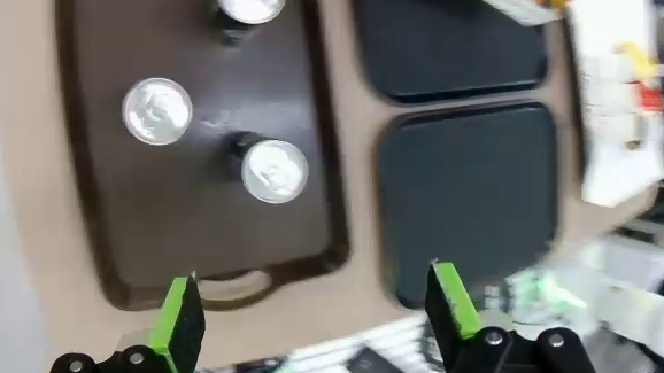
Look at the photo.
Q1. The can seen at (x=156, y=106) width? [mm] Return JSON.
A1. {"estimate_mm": 55}

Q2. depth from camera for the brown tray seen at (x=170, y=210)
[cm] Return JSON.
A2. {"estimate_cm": 43.8}

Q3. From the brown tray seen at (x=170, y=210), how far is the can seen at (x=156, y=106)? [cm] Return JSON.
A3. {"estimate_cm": 16.3}

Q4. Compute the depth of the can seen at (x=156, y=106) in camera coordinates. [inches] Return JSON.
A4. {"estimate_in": 12.3}

